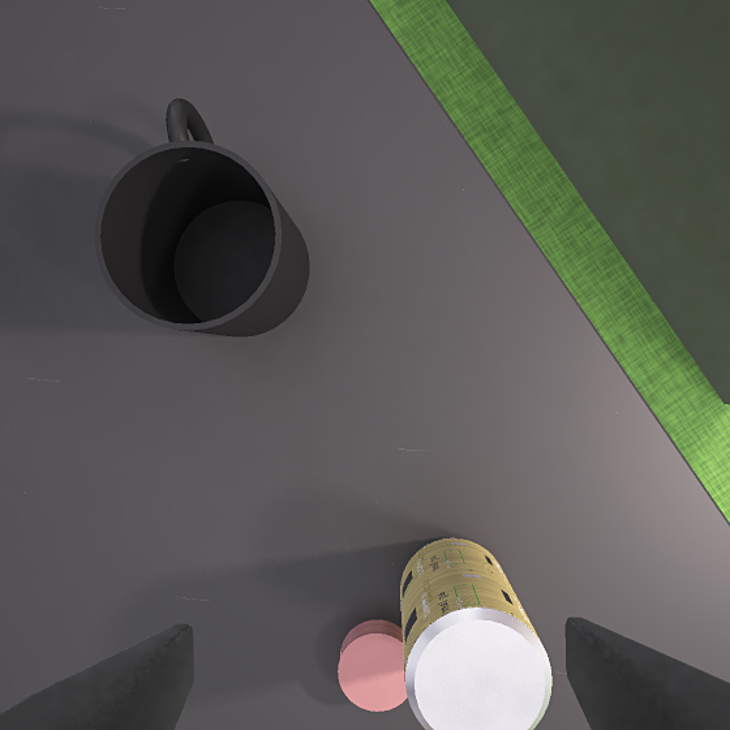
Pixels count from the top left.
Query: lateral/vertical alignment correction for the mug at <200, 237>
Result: left by 4.3 in and up by 5.1 in
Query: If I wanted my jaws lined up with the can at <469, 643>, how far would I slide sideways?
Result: right by 1.7 in
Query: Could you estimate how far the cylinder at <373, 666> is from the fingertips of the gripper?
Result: 10.9 in
